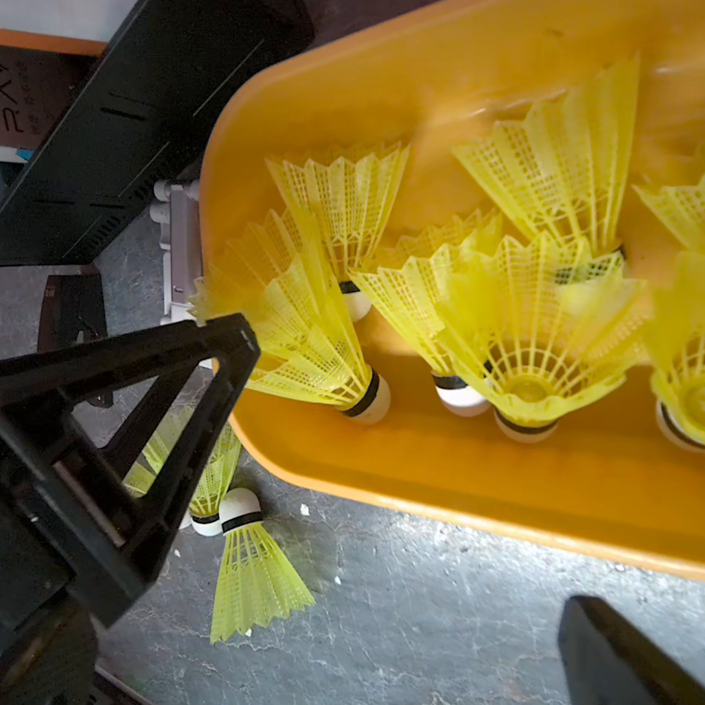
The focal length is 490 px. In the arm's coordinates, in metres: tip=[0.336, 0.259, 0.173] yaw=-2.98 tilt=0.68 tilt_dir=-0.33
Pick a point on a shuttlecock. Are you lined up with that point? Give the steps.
Shuttlecock: pixel (550, 160)
Spot straight below the gripper: (515, 438)
Error right in the image ≈ 0.012 m
Error up in the image ≈ 0.095 m
Image right, in the arm's axes = (cos(yaw), sin(yaw)) = (cos(-2.98), sin(-2.98)) = (-0.987, -0.161)
Image up, in the arm's axes = (-sin(yaw), cos(yaw)) = (0.161, -0.987)
Move = error right × image right + error up × image up = 0.012 × (-0.987, -0.161) + 0.095 × (0.161, -0.987) = (0.003, -0.096) m
Goal = tip + move = (0.336, 0.259) + (0.003, -0.096) = (0.339, 0.163) m
Length of the move = √(0.003² + (-0.096)²) = 0.096 m
Lined up (within 0.02 m)? 0.096 ≥ 0.02, so no
